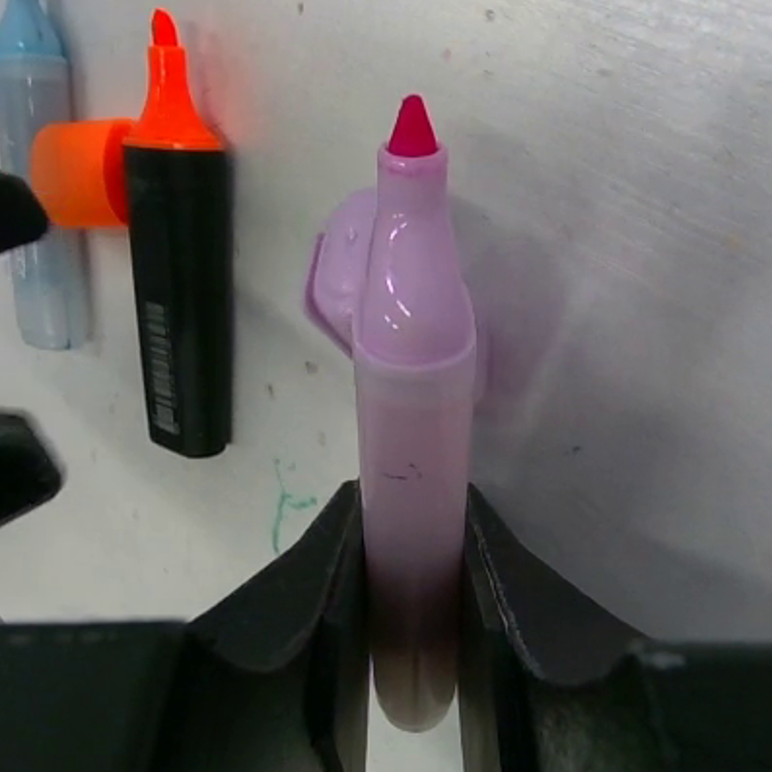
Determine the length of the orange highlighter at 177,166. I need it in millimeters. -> 99 mm.
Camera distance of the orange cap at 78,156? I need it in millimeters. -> 183 mm.
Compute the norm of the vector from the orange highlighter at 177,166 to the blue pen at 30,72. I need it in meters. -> 0.067 m.
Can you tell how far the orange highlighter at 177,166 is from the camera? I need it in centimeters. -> 16.2 cm.
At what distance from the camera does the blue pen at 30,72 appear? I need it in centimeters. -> 19.4 cm.
